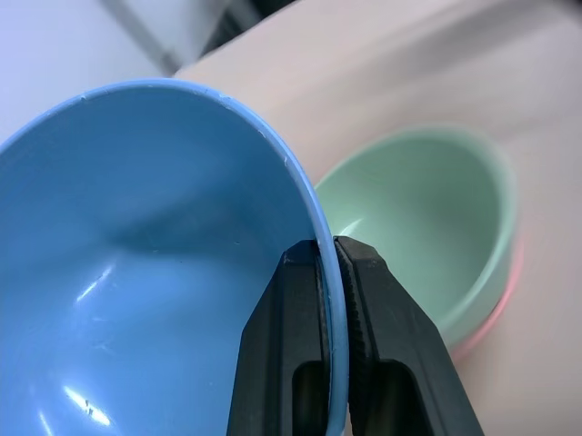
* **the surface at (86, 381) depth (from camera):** 135 mm.
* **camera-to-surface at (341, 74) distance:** 442 mm.
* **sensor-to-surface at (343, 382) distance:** 65 mm.
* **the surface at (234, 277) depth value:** 127 mm.
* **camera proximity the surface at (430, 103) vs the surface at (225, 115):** The surface at (225, 115).
